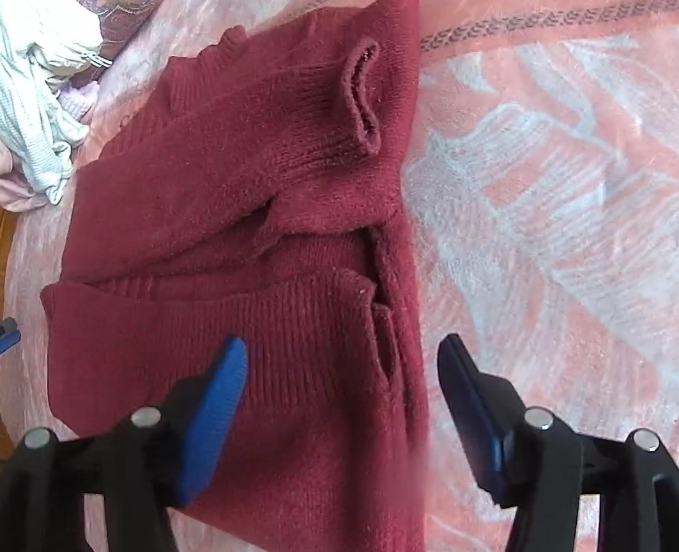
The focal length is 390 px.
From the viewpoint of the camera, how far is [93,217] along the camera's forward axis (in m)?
0.388

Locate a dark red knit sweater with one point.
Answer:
[243, 160]

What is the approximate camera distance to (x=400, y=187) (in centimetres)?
20.4

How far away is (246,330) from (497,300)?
0.500 feet

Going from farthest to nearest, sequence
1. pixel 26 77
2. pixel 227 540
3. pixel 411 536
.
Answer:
pixel 26 77 → pixel 227 540 → pixel 411 536

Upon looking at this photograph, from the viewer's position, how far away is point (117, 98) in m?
0.493

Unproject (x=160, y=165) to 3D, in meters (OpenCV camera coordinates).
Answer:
(-0.165, -0.099, 0.323)

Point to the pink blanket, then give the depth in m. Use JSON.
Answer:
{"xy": [625, 179], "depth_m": 0.150}

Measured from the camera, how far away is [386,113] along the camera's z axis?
0.207 m

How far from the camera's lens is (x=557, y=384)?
0.507ft

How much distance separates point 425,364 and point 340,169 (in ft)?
0.366

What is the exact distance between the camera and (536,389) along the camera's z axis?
15.9cm

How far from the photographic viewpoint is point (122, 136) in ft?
1.356

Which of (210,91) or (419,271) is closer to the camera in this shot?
(419,271)

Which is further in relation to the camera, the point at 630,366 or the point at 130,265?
the point at 130,265

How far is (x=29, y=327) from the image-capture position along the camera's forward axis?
1.826 ft

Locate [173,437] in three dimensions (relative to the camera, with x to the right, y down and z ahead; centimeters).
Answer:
(-3.6, 3.6, 7.5)

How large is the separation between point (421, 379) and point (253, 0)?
0.420 metres

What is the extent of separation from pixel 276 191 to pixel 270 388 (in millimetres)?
116
